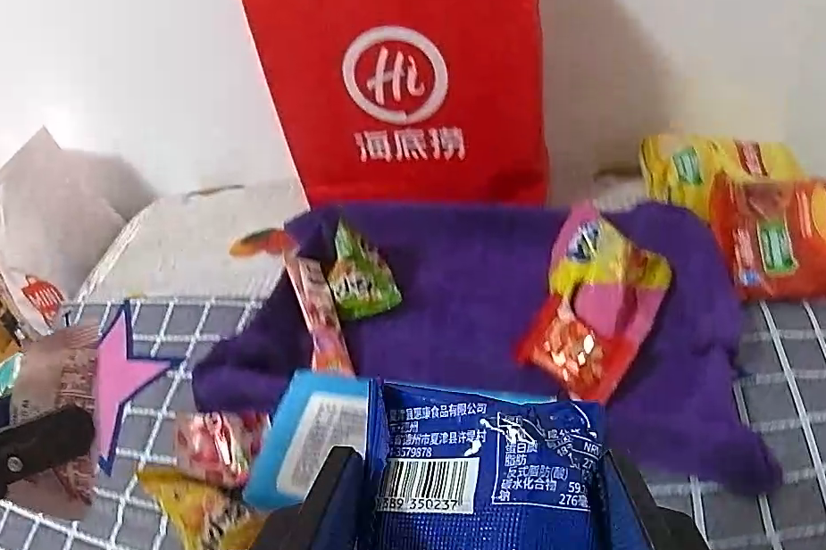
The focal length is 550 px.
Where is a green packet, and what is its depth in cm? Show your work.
Pixel: (362, 283)
Opposite edges: (338, 224), (374, 314)
Size in pixels = √((374 − 338)² + (314 − 224)²) = 97 px
Real size ≈ 7.5 cm
Depth = focal length × real size ÷ size in pixels = 550 × 7.5 ÷ 97 = 42.5 cm
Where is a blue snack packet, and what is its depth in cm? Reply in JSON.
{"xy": [481, 493], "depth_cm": 10.2}
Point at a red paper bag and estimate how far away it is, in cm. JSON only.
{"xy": [397, 37], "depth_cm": 37.2}
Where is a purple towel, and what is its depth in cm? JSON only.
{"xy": [471, 267], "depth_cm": 45.5}
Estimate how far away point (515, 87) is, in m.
0.398
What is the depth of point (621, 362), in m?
0.342
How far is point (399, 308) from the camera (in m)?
0.429
